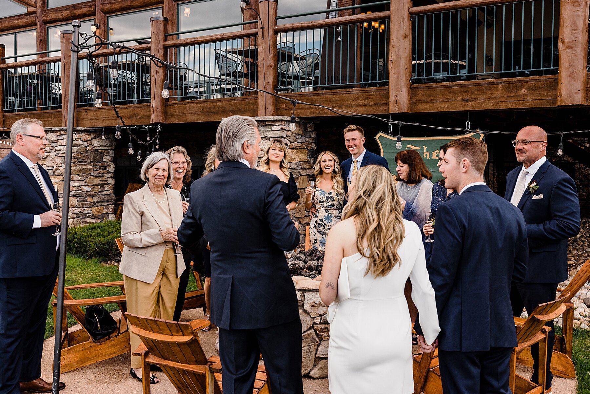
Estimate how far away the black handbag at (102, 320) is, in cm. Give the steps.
Opposite edges: (98, 304), (98, 340)
Physical size ≈ 32.1 cm
Size in the image = 340 - 304 = 36 px
Focal length ≈ 470 px
Depth = focal length · physical size / size in the image = 470 · 32.1 / 36 = 419.1 cm
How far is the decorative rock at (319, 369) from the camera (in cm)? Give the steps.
Opposite edges: (320, 360), (320, 378)
Physical size ≈ 15.8 cm
Size in the image = 378 - 360 = 18 px
Depth = focal length · physical size / size in the image = 470 · 15.8 / 18 = 412.6 cm
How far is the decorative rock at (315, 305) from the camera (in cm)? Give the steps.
Opposite edges: (314, 291), (314, 317)
Physical size ≈ 21.2 cm
Size in the image = 317 - 291 = 26 px
Depth = focal length · physical size / size in the image = 470 · 21.2 / 26 = 383.2 cm
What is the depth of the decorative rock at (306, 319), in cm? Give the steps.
Opposite edges: (300, 306), (305, 331)
Physical size ≈ 21.2 cm
Size in the image = √((305 - 300)² + (331 - 306)²) = 25 px
Depth = focal length · physical size / size in the image = 470 · 21.2 / 25 = 398.6 cm
